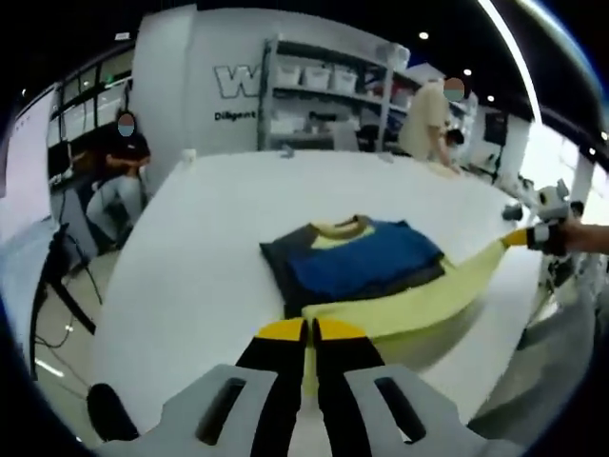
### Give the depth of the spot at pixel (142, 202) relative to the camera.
136.6 cm

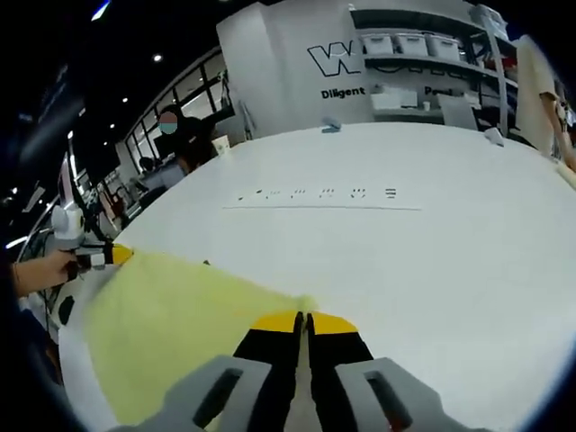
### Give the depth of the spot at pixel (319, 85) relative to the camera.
187.7 cm

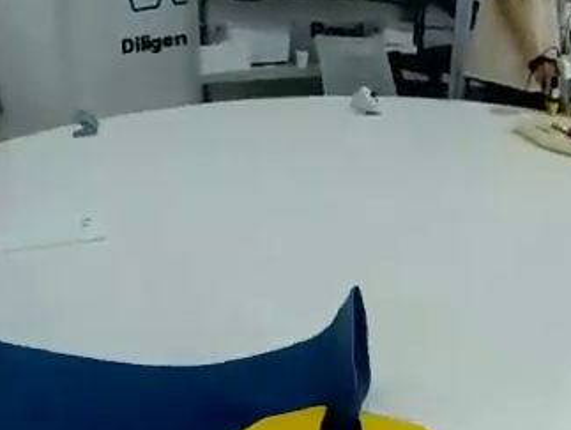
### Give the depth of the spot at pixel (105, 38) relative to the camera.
213.4 cm

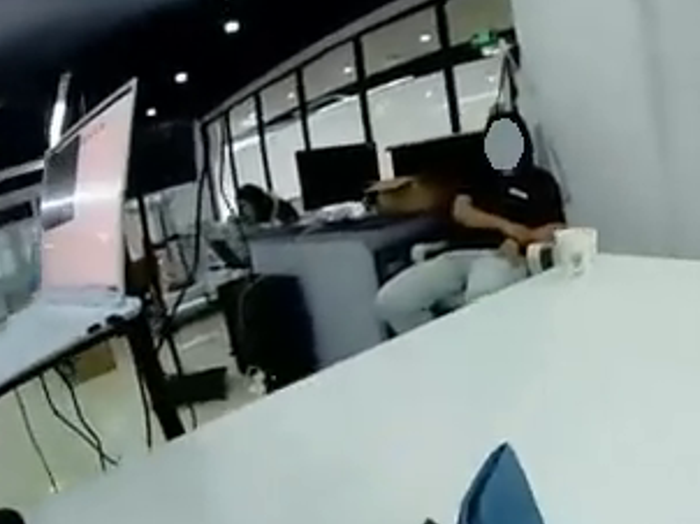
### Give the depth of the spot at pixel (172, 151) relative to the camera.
242.3 cm

